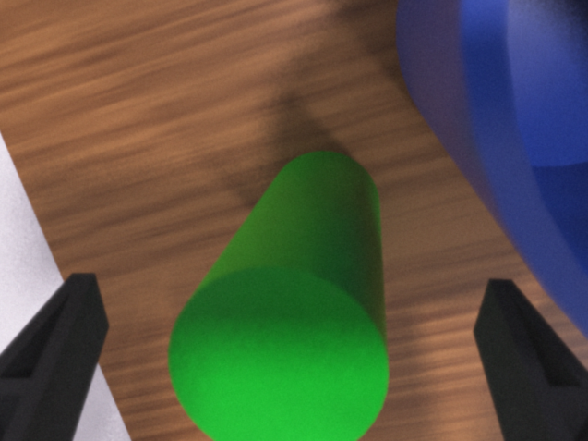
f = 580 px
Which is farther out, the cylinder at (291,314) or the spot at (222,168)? spot at (222,168)
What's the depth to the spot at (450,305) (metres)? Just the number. 0.158
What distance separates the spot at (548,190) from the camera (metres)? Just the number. 0.115
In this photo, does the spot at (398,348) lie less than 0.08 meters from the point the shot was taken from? no
